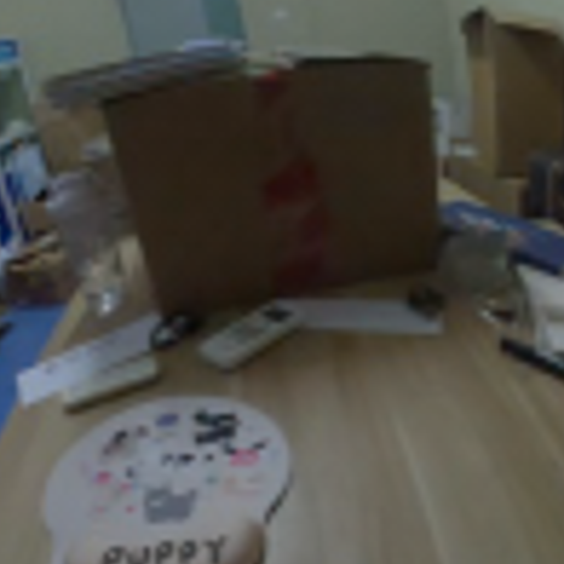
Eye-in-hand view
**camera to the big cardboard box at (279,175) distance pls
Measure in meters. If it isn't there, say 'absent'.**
Around 0.63 meters

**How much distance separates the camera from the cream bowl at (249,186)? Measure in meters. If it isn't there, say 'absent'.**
absent

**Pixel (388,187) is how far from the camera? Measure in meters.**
Around 0.67 meters

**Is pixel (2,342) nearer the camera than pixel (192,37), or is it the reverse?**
Pixel (2,342)

